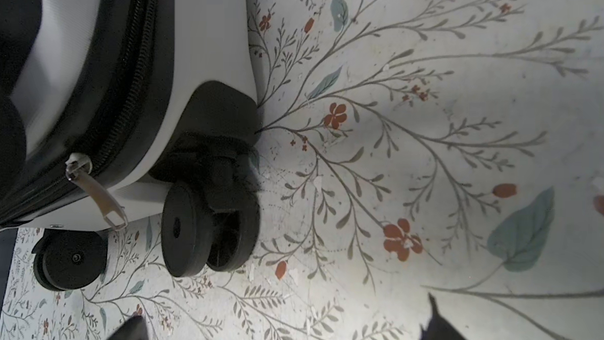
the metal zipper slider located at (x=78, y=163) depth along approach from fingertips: 8 centimetres
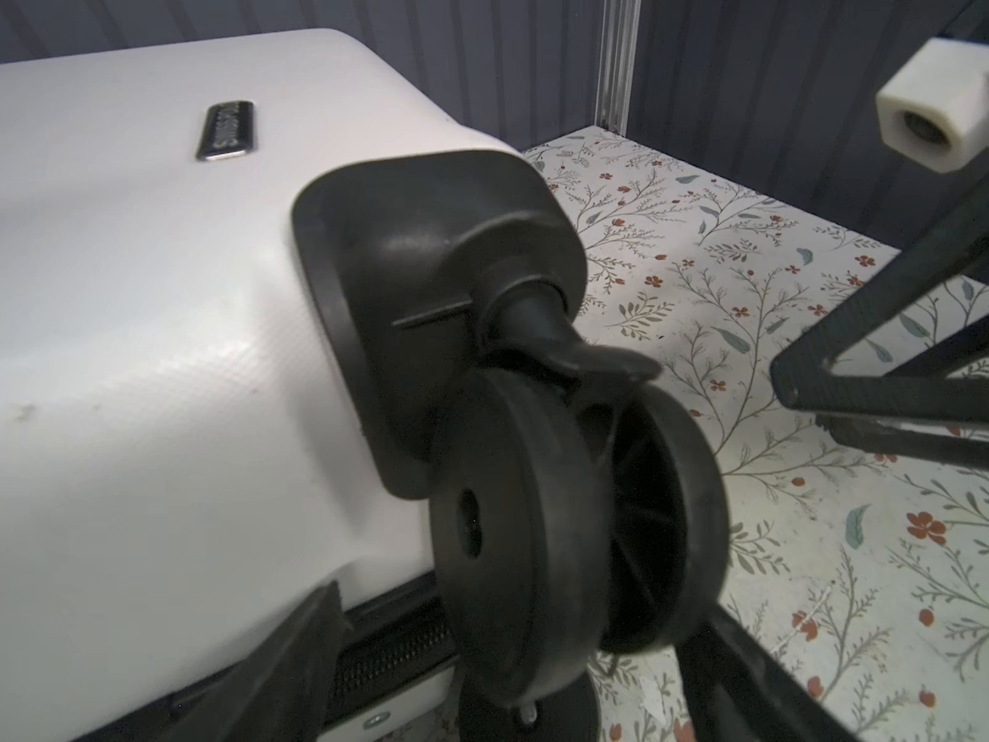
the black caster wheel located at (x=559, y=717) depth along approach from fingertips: 3 centimetres
